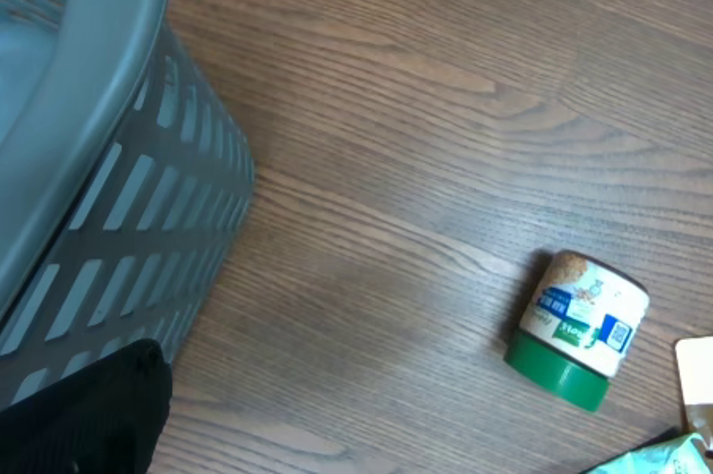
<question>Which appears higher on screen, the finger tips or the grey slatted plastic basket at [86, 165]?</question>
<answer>the grey slatted plastic basket at [86, 165]</answer>
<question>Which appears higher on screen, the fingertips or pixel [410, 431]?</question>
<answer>the fingertips</answer>
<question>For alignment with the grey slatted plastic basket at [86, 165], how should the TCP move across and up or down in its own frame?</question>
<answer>left: 0.067 metres / up: 0.033 metres</answer>
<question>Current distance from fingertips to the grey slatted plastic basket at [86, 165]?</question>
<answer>approx. 0.077 metres</answer>
